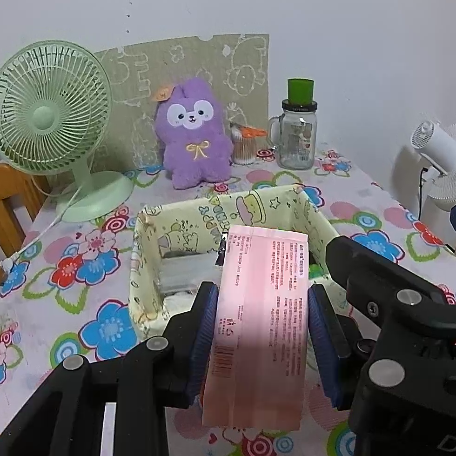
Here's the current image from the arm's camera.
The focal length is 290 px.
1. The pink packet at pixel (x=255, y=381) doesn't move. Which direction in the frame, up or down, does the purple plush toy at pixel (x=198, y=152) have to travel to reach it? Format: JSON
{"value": "down"}
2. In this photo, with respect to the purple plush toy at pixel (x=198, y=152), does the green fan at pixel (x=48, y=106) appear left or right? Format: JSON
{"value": "left"}
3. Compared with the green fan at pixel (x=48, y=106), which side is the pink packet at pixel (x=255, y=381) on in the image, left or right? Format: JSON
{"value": "right"}
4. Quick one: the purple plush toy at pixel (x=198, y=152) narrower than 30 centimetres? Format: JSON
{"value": true}
